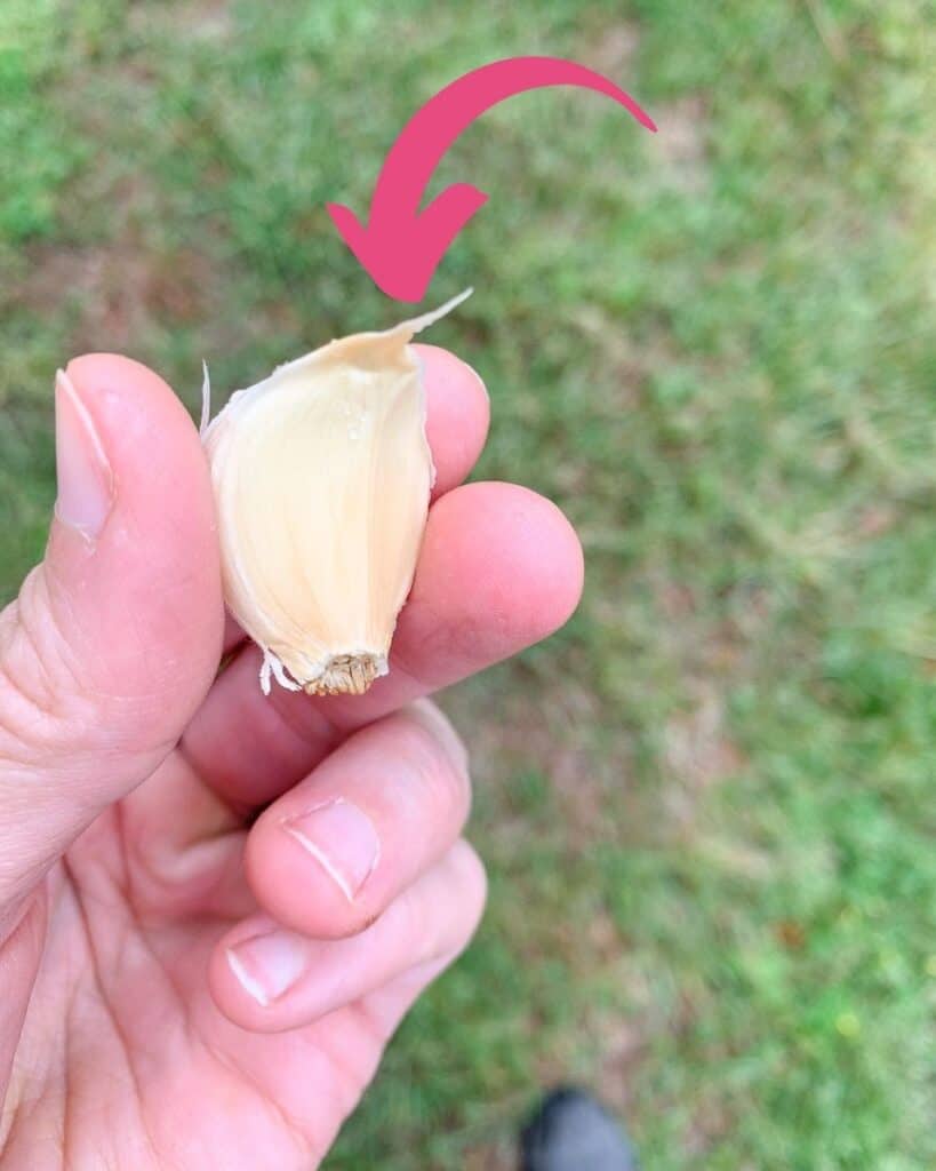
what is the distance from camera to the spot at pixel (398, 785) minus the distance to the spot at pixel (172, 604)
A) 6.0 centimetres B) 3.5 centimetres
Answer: B)
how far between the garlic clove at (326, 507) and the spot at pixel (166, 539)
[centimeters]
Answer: 1.8 centimetres.
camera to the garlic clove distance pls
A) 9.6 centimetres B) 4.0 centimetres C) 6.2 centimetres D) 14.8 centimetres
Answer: D)
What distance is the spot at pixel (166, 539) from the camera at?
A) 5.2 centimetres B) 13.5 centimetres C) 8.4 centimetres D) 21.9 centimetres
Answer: B)
